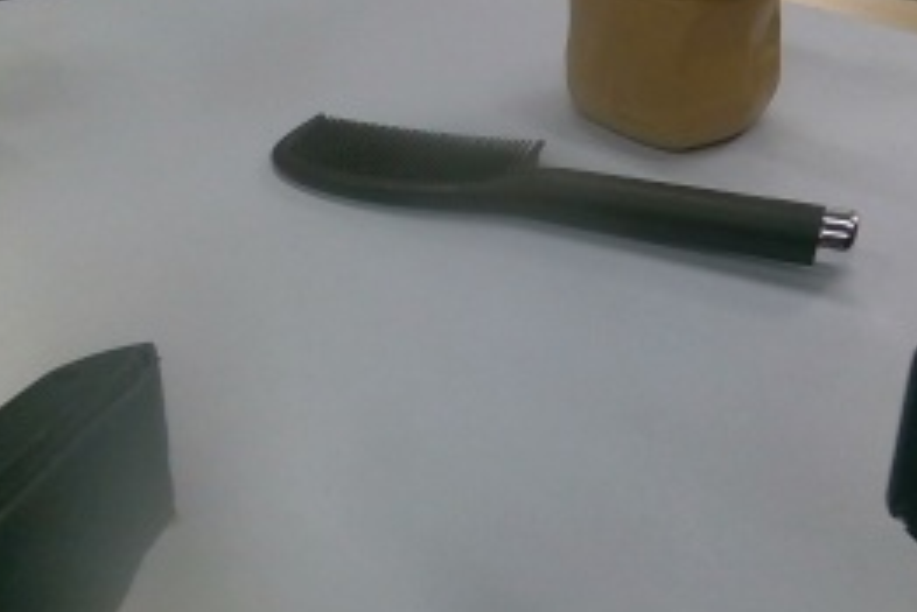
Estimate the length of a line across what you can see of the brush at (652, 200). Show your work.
Physical size ≈ 21.4 cm
Opposite edges: (278, 146), (856, 230)
Size in pixels = √((856 − 278)² + (230 − 146)²) = 584 px
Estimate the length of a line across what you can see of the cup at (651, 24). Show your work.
Physical size ≈ 7.7 cm
Opposite edges: (568, 24), (778, 24)
Size in pixels = 778 − 568 = 210 px
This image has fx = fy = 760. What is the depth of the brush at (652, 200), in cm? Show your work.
Distance = focal length × physical size / size in pixels = 760 × 21.4 / 584 = 27.8 cm
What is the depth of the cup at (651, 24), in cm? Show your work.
Distance = focal length × physical size / size in pixels = 760 × 7.7 / 210 = 27.9 cm
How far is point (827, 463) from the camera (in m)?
0.185
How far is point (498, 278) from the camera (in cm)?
24.6
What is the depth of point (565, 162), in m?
0.294
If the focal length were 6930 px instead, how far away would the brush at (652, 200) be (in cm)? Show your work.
Distance = focal length × physical size / size in pixels = 6930 × 21.4 / 584 = 253.9 cm
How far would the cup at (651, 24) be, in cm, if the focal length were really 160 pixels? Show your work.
Distance = focal length × physical size / size in pixels = 160 × 7.7 / 210 = 5.9 cm
